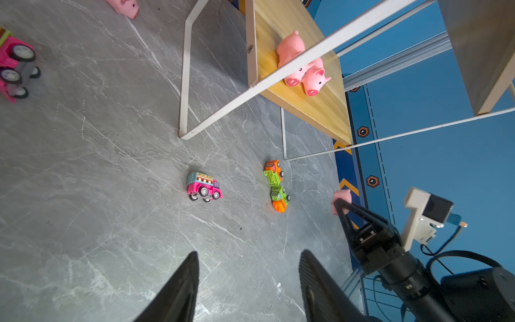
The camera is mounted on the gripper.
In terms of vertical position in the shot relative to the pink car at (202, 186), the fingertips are further down.
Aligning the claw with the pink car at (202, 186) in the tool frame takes 66 mm left and 61 mm down.
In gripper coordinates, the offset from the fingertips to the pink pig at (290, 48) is 43 mm right, 98 mm up and 150 mm forward.
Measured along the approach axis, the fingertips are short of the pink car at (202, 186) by 152 mm.
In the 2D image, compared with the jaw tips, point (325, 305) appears lower.
